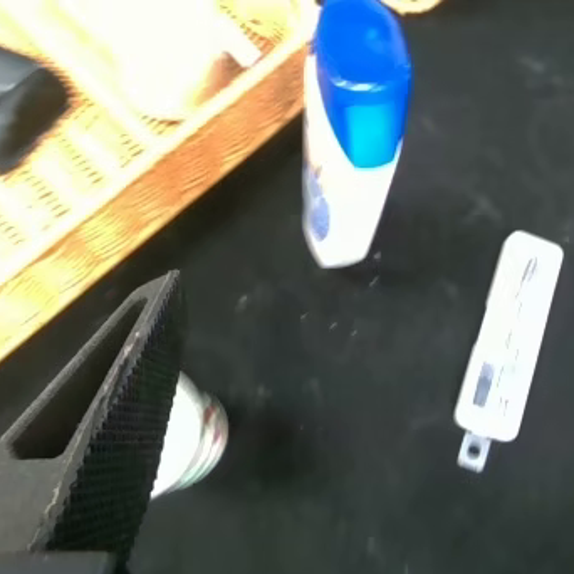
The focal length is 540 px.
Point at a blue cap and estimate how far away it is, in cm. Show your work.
Pixel: (360, 44)
Edges: (321, 88), (410, 74)
Span in pixels = √((410 - 321)² + (88 - 74)²) = 90 px
True span ≈ 3.1 cm
Depth = focal length · true span / span in pixels = 540 · 3.1 / 90 = 18.6 cm
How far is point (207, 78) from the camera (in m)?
0.35
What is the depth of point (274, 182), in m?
0.35
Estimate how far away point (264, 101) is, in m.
0.32
